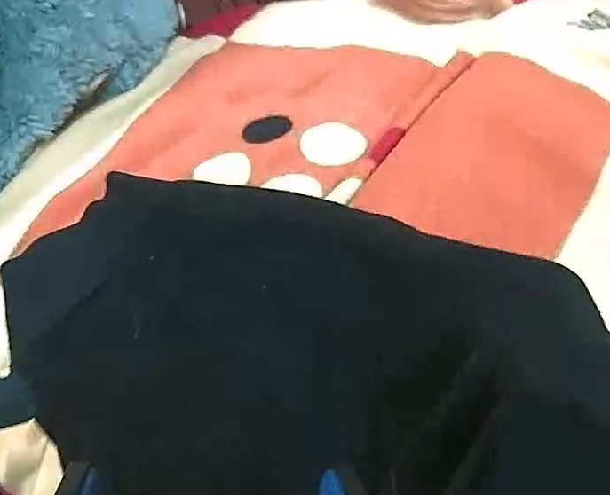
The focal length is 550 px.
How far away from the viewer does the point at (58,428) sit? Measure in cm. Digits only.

19.7

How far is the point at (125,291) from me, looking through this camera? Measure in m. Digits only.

0.226

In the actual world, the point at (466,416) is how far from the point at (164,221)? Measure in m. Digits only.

0.157

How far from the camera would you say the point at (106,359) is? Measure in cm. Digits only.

20.7

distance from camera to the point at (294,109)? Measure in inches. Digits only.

12.9

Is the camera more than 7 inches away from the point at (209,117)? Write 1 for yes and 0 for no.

1

